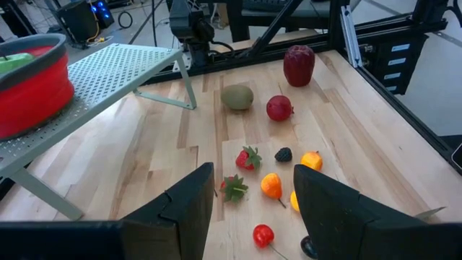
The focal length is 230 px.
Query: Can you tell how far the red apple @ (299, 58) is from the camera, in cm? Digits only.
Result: 47.7
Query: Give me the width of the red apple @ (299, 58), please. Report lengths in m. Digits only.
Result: 0.061
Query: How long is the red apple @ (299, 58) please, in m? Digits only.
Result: 0.086
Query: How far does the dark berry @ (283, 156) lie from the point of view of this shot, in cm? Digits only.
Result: 36.3
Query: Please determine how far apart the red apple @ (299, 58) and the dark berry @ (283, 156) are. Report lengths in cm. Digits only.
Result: 22.8
